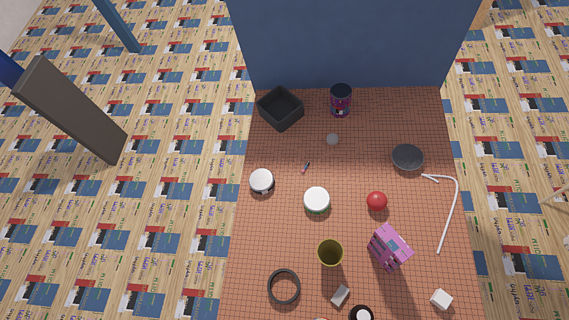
From the camera, how far is the spot at (322, 211)? Measure in cm. Digits only.
Answer: 90.6
Does the spot at (247, 75) lie farther from the camera than the box @ (389, 247)?
Answer: Yes
How distant is the spot at (479, 173) from the spot at (322, 211)? Measure in cm. Digits only.
Answer: 122.5
Depth difference? the bin @ (280, 108) vs. the spot at (338, 296). Measure in cm. Digits only.
Answer: 34.6
What's the depth to the spot at (358, 313)? Measure in cm. Digits only.
Answer: 68.1
Estimate, in the real 3D scene, the distance from the box @ (389, 247) to the cup @ (330, 253). Measure in cm. Digits only.
Answer: 21.7
Is the cup @ (330, 253) nearer the camera than the spot at (186, 200), or is it the reverse?
Answer: cup @ (330, 253)
